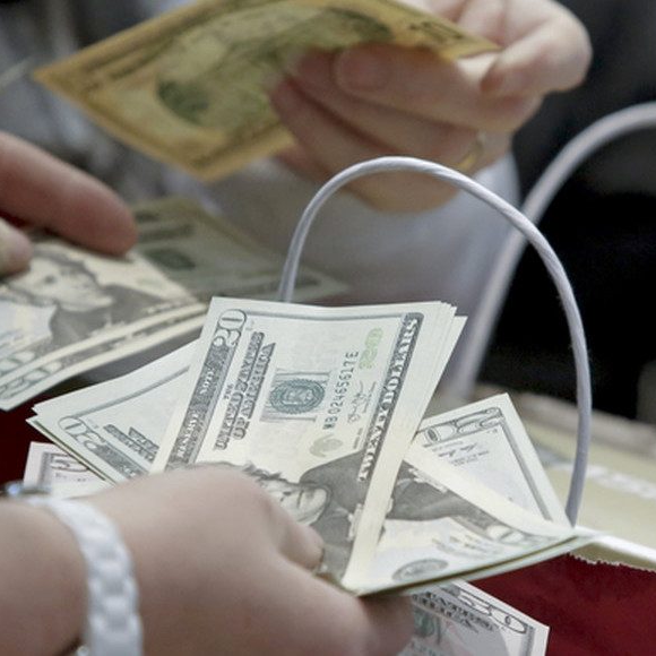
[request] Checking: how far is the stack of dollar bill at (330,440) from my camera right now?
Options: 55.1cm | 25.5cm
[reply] 55.1cm
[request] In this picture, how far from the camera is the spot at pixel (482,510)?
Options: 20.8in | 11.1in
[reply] 20.8in
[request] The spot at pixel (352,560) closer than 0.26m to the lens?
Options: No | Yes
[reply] No
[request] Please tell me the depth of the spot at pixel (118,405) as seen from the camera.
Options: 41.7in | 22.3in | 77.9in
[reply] 22.3in
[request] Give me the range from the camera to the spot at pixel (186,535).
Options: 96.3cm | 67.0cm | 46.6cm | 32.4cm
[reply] 46.6cm
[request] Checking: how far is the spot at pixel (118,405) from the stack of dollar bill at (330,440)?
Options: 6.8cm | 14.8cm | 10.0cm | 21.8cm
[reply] 6.8cm
